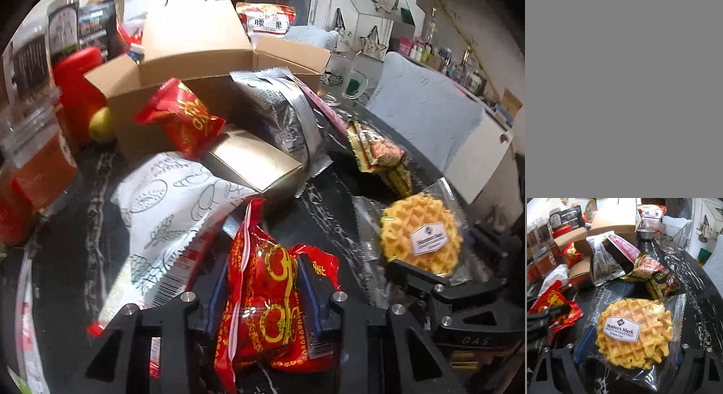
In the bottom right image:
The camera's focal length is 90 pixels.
Q: Estimate depth: point (623, 260).
A: 0.240 m
Q: Estimate, in the real 3D scene, the distance from point (660, 322) to point (615, 285).
A: 0.126 m
Q: More than 0.17 m between the camera and point (623, 358)? Return a boolean.
A: false
Q: Please tell me the depth of point (615, 285) as seen from the camera.
A: 0.186 m
Q: Hey, which is nearer the camera, point (660, 322) or point (611, 313)?
A: point (660, 322)
Q: need distance point (600, 361) to point (611, 313)
A: 0.066 m
Q: Between point (600, 361) and point (640, 275), which is further from where the shot was taken?
A: point (640, 275)
